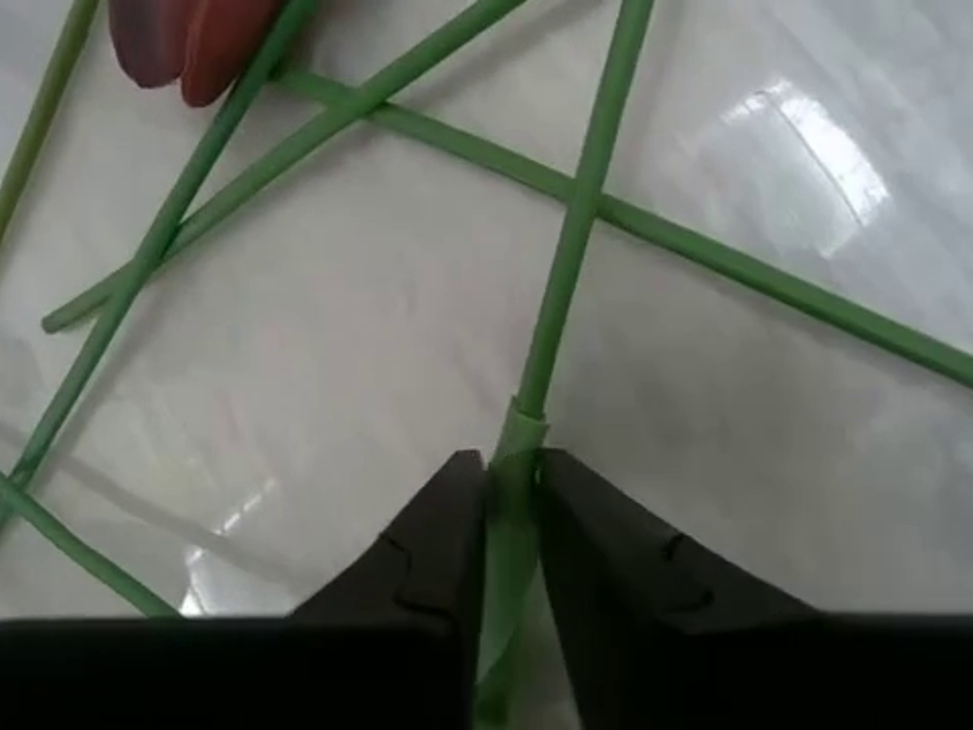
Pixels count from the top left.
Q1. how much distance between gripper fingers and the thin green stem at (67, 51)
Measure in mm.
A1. That's about 155 millimetres.

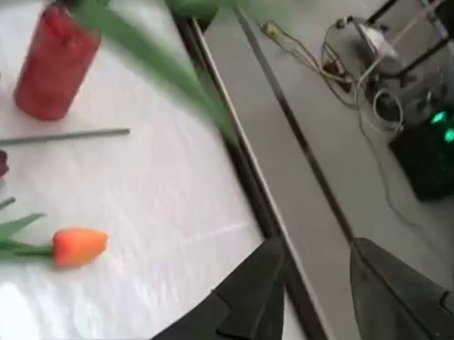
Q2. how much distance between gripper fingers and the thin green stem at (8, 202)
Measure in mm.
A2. That's about 362 millimetres.

